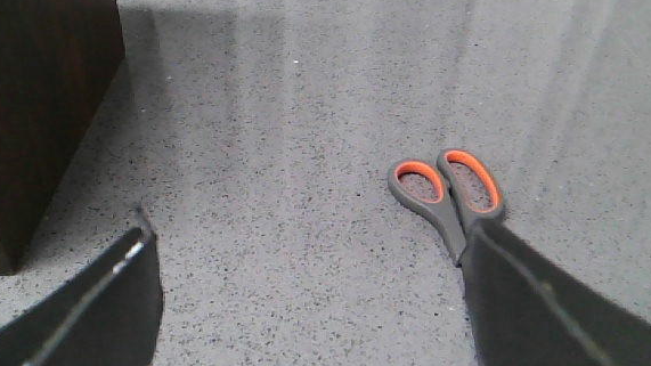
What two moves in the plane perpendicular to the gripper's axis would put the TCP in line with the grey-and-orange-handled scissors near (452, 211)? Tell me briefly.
Go 9.5 cm to the right and 12.6 cm down.
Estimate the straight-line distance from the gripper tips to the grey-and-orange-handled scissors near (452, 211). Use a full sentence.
From the fingertips, the distance to the grey-and-orange-handled scissors near (452, 211) comes to 27.8 cm.
